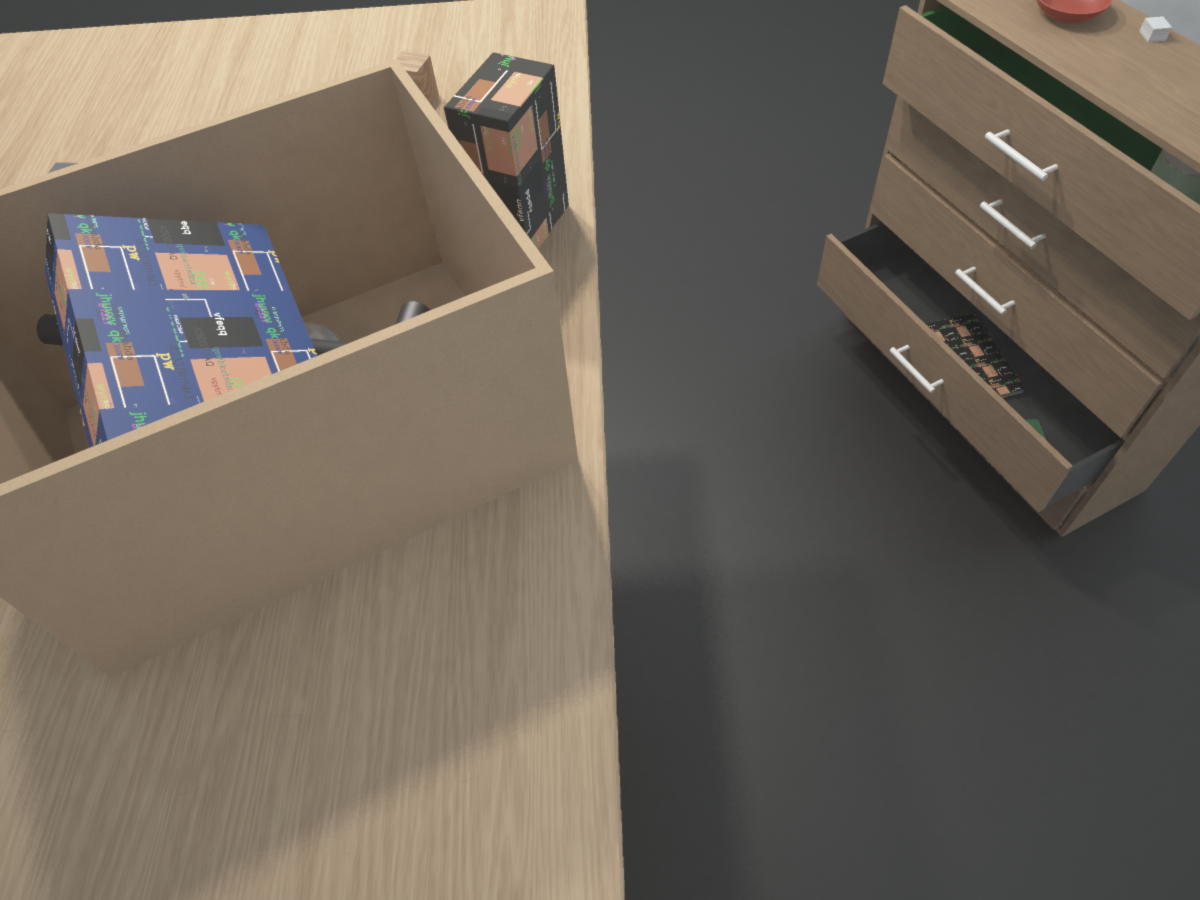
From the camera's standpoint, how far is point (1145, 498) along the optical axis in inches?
68.11

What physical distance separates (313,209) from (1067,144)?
104.9 centimetres

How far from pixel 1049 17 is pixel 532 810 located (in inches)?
55.40

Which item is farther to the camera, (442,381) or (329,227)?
(329,227)

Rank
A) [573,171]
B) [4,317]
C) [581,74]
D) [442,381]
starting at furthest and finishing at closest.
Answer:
[581,74] → [573,171] → [4,317] → [442,381]

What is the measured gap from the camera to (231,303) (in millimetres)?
651

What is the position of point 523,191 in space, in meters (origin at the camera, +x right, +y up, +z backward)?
(-0.074, 0.249, -0.845)

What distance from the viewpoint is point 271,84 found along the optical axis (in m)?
1.13

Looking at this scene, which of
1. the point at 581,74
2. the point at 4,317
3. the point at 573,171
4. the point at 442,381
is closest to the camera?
the point at 442,381

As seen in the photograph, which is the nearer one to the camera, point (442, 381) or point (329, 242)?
point (442, 381)

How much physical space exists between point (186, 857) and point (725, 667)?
1.11 metres

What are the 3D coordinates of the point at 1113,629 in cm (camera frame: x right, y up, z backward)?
(92.2, -32.2, -157.9)

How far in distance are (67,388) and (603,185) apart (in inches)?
69.82

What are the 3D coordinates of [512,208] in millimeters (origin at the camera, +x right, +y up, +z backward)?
(-85, 236, -858)

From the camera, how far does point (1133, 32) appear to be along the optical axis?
1.33m

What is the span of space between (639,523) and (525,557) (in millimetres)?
1062

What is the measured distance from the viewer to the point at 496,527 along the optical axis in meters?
0.73

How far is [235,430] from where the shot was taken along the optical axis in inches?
21.63

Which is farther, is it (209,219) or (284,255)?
(284,255)

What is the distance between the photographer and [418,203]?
846mm

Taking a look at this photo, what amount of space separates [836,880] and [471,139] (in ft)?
3.97

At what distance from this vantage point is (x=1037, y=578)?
1.64 meters

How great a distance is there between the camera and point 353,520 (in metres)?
0.67
